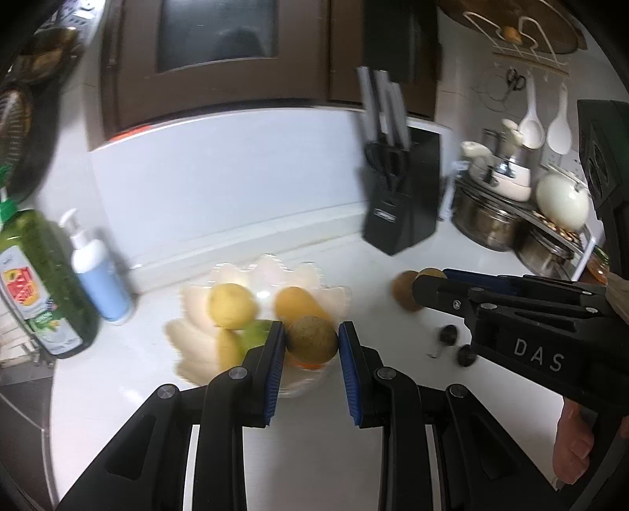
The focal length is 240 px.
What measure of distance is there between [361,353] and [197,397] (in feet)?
0.20

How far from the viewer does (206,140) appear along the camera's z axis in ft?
0.93

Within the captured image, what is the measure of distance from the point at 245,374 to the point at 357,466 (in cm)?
18.5

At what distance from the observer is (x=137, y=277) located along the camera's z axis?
321 millimetres

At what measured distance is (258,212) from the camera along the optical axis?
38.9 centimetres

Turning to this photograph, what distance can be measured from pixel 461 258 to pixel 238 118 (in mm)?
485

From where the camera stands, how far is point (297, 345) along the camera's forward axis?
112mm

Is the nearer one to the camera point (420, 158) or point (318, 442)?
point (318, 442)

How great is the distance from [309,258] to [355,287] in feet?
0.34

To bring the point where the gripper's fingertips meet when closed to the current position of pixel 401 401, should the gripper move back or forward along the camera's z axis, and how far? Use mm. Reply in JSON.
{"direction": "back", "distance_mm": 71}

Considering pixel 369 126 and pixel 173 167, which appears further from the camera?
pixel 369 126

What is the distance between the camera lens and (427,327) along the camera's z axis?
0.30 m

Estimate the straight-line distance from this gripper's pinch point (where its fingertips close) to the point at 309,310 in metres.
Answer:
0.13

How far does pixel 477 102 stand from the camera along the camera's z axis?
0.43 m

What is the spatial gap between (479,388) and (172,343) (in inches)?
13.86

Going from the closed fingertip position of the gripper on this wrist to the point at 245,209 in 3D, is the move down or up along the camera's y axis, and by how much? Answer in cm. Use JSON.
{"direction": "up", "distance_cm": 12.9}

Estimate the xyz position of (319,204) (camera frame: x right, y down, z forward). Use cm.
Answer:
(1.6, -11.6, 43.9)

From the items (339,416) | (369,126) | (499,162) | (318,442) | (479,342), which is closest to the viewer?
(479,342)

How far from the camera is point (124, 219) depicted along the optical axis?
10.92 inches

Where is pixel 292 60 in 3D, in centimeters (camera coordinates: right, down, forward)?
(-2.9, -32.5, 27.6)

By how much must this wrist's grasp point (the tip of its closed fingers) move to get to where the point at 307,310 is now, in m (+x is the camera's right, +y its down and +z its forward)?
(-0.004, 0.013, 0.132)

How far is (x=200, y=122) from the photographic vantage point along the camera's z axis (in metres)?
0.26

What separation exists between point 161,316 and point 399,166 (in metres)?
0.42

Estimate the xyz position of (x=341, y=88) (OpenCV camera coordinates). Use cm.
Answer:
(5.8, -35.0, 37.7)

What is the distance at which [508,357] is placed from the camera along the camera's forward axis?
49 millimetres

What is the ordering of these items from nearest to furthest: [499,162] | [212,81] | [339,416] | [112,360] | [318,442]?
[318,442] < [339,416] < [112,360] < [212,81] < [499,162]
